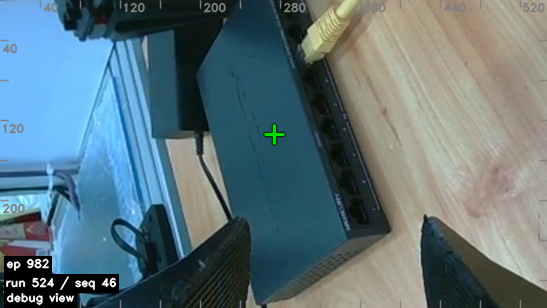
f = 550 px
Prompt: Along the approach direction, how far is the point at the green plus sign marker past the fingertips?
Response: 11.1 cm

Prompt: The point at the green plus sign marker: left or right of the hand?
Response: left

